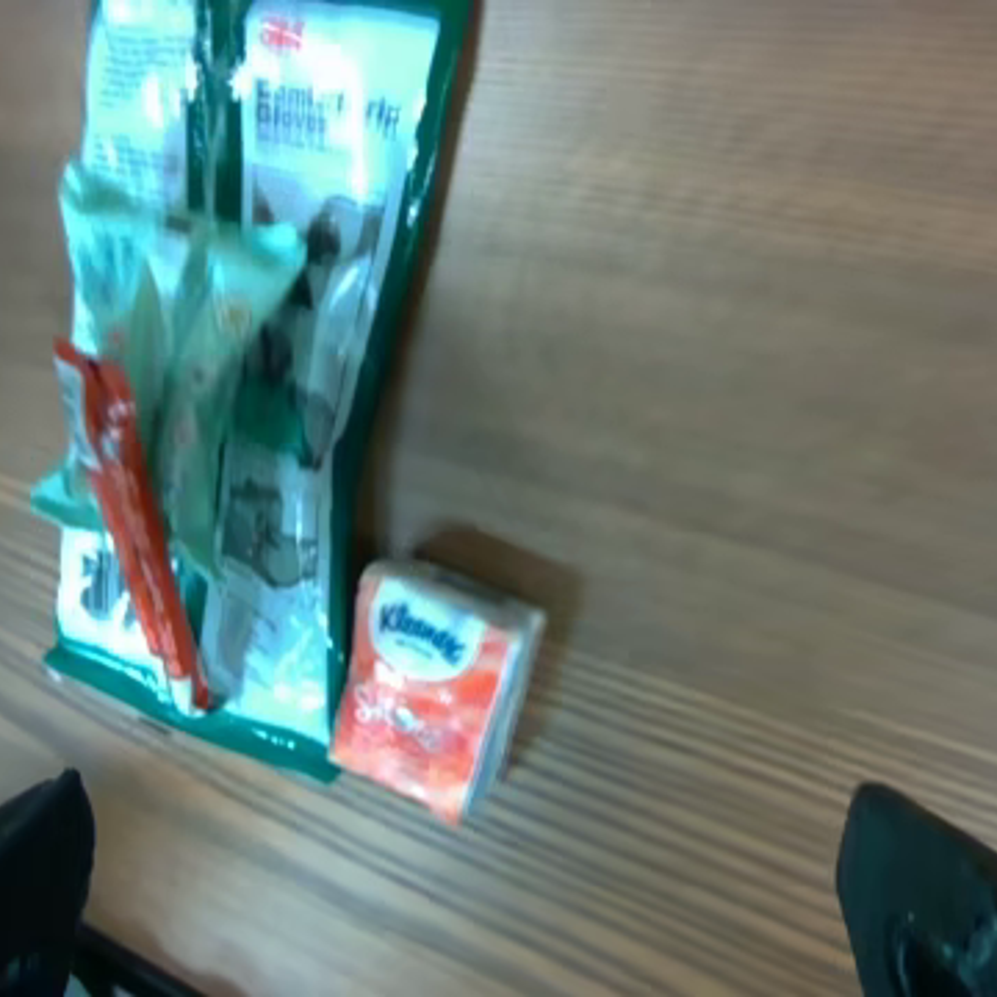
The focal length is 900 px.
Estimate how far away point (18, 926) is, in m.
0.080
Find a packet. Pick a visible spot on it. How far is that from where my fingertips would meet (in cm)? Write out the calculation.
Where the fingertips would meet: pixel (462, 827), depth ≈ 9.5 cm
Packet: pixel (447, 635), depth ≈ 26.6 cm
Ahead = object depth - fingertip depth = 26.6 - 9.5 = 17.1 cm
Right of the fingertips ≈ -0.5 cm
Down from the fingertips ≈ 0.6 cm
Total distance = sqrt(ahead^2 + right^2 + down^2) = sqrt(17.1^2 + (-0.5)^2 + 0.6^2) = 17.1 cm
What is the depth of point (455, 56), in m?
0.251
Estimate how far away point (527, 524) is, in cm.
27.7
